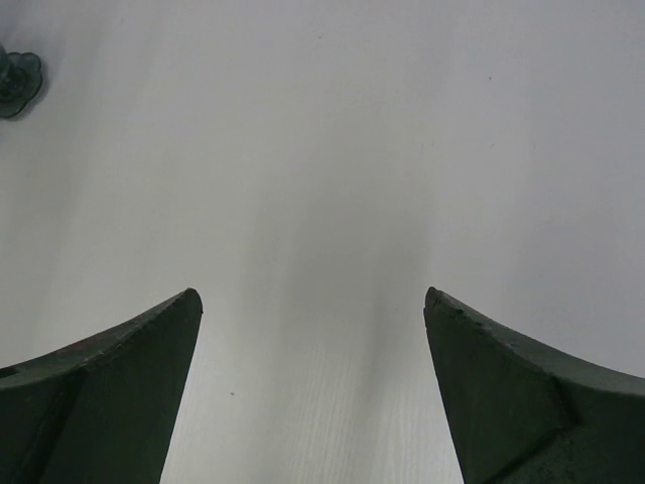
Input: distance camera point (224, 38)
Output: Around 44.1 cm.
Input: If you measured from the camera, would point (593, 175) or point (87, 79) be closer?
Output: It's point (593, 175).
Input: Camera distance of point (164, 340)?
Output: Point (164, 340) sits about 11.2 cm away.
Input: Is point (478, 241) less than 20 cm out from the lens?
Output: No
